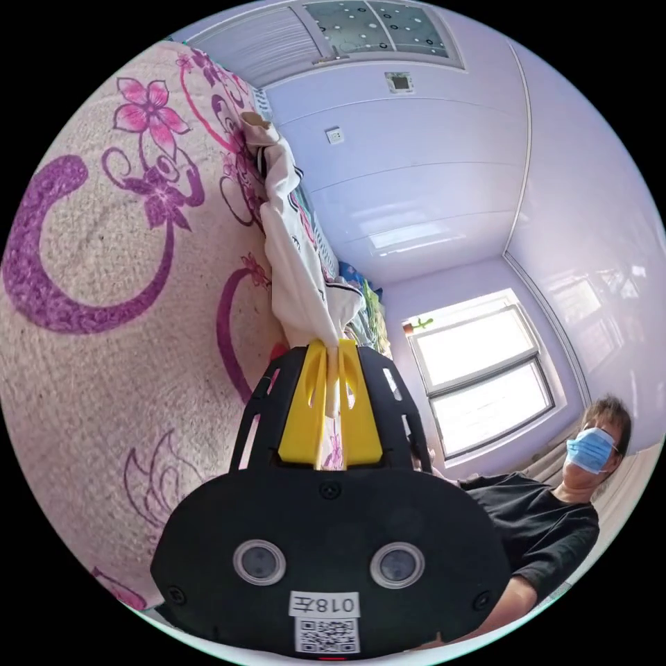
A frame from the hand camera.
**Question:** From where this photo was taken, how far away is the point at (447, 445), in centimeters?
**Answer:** 193.8 cm

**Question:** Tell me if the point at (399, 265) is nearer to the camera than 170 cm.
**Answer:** nope

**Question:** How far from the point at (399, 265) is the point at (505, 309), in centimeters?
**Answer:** 163.4 cm

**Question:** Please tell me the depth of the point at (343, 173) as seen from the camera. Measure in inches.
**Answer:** 53.8 in

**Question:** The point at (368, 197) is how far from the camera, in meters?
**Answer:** 1.585 m

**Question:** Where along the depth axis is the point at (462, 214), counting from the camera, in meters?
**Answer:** 1.684 m

